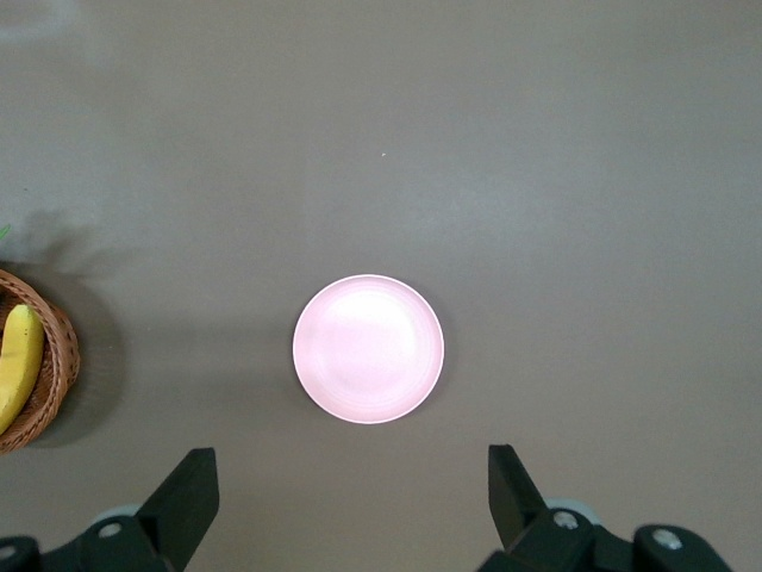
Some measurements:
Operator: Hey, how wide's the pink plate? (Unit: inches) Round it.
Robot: 8 inches
